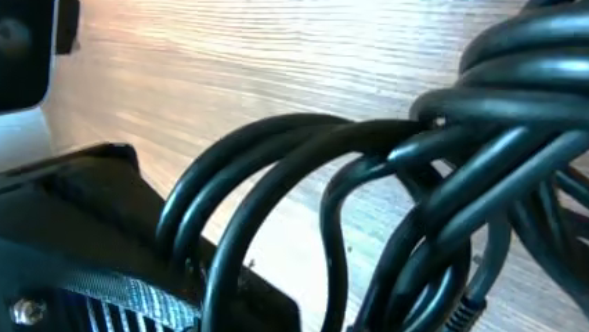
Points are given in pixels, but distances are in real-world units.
Straight-line distance, the spot at (103,282) to the spot at (470,127): 8 centimetres.
Along the camera's viewing axis, the spot at (159,246) is 10 centimetres out.
Between the spot at (281,172) and the spot at (364,209), the distance is 16 centimetres.
Seen from the camera, the spot at (103,282) lies at a depth of 9 centimetres.
From where the picture was taken, the spot at (161,154) is about 43 centimetres away.
